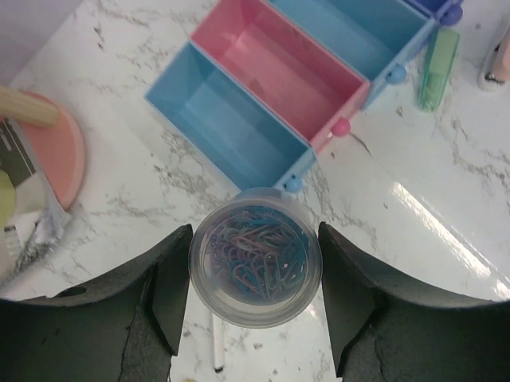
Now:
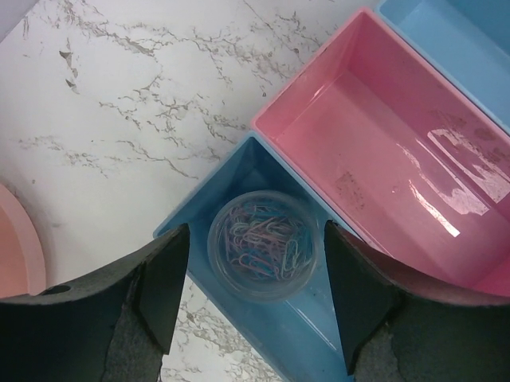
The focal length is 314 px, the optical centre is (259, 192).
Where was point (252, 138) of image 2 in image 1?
[190, 44]
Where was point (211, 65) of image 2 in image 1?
[180, 29]
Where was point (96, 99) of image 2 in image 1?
[115, 53]
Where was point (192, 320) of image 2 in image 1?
[170, 176]
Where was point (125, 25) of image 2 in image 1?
[132, 11]
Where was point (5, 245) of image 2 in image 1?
[62, 133]
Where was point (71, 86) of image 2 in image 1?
[100, 47]
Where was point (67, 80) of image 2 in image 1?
[98, 43]
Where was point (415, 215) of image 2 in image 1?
[293, 100]
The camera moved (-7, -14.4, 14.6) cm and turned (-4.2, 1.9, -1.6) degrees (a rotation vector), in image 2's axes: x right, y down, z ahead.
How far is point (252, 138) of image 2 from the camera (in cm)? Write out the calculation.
In image 1: (190, 44)
Lens distortion: small
With the camera's turn undone = (190, 44) rotated by (4.2, -1.9, 1.6) degrees = (181, 11)
Disparity in y = 11 - 138 = -127 px
Pixels from centre = 11 - 192 = -181 px
Depth = (focal length * move down - pixels from centre * move ahead) / disparity = (314 * (-14.4) - (-181) * 14.6) / (-127) = (-4521.6 - (-2642.6)) / (-127) = -1879 / (-127) = 14.8 cm
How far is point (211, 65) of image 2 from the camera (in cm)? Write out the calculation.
In image 1: (180, 29)
Lens distortion: small
With the camera's turn undone = (180, 29) rotated by (4.2, -1.9, 1.6) degrees = (170, -6)
Disparity in y = -6 - 65 = -71 px
Pixels from centre = -6 - 192 = -198 px
Depth = (focal length * move down - pixels from centre * move ahead) / disparity = (314 * (-14.4) - (-198) * 14.6) / (-71) = (-4521.6 - (-2890.8)) / (-71) = -1630.8 / (-71) = 23.0 cm
